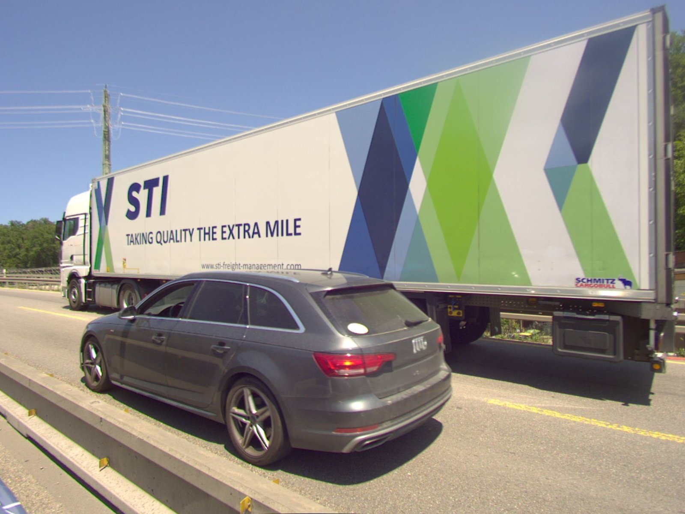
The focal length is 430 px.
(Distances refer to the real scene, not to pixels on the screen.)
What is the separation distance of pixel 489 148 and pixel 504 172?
347 mm

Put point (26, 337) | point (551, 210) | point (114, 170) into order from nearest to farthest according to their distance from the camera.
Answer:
1. point (551, 210)
2. point (26, 337)
3. point (114, 170)

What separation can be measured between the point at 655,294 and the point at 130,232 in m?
10.9

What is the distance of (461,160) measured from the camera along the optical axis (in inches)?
219

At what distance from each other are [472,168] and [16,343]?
8921 millimetres

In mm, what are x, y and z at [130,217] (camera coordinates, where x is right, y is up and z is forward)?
(-5606, 1009, 10941)

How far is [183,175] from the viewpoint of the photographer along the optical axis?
30.9 feet

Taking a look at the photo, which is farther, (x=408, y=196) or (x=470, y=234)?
(x=408, y=196)

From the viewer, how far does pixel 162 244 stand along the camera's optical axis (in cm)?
998

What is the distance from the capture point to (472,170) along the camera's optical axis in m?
5.51

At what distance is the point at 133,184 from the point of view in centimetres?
1089

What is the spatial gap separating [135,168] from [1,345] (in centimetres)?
498

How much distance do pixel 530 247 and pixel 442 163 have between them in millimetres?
1528

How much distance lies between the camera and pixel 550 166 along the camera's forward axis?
4963 mm

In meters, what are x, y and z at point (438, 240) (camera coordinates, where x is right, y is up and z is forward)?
(1.26, 0.22, 5.76)

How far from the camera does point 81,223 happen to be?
513 inches

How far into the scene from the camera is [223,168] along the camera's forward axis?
28.1ft

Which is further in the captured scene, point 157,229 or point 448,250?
point 157,229

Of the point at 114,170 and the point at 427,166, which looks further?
the point at 114,170

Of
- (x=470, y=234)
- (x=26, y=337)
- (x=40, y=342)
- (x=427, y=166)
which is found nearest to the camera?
(x=470, y=234)

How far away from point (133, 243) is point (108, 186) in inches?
101

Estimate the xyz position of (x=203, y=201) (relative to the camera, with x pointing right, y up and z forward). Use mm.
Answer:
(-2977, 1144, 8966)

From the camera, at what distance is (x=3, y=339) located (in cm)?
864
